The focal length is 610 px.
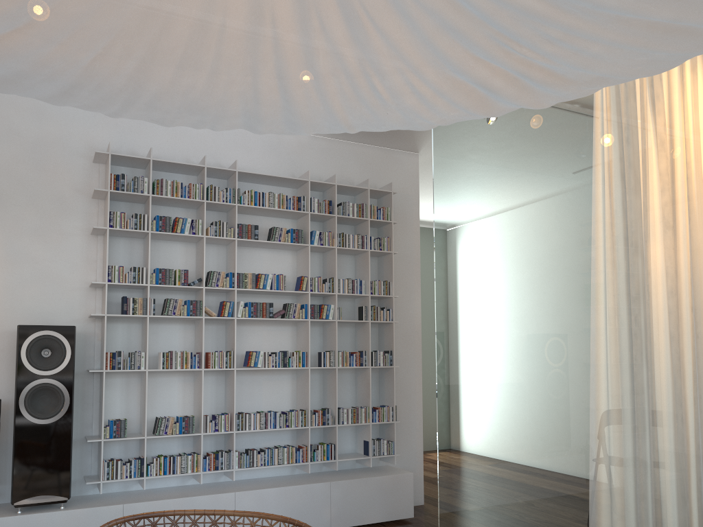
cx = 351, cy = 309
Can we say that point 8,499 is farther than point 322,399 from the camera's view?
No

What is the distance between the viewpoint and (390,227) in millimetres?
4524

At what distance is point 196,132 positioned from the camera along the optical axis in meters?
4.11

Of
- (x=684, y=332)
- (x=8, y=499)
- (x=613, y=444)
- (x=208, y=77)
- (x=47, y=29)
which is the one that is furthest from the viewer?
(x=8, y=499)

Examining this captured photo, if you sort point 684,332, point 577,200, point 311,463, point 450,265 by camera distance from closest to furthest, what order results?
point 684,332 < point 577,200 < point 450,265 < point 311,463

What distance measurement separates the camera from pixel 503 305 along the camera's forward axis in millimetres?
1881

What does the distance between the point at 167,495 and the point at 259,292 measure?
1.40 metres

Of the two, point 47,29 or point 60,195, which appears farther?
point 60,195

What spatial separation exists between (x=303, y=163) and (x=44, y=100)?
3710 millimetres

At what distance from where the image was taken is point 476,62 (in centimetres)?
63

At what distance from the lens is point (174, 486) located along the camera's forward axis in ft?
12.7

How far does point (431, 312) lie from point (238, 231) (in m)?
4.02

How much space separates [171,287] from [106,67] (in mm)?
3248

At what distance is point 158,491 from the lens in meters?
3.73

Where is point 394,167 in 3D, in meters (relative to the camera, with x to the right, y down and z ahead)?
(0.34, -1.12, 4.81)

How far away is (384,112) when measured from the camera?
768 mm

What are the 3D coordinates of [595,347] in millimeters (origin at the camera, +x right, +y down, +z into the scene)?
(629, 99, 1563)

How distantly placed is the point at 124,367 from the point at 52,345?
1.38ft

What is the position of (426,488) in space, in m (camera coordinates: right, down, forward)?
(0.65, 1.56, 5.27)

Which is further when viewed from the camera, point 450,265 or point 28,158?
point 28,158

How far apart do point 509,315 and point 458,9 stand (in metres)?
1.41

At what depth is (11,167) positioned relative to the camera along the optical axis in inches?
141

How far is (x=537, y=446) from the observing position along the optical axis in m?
1.74
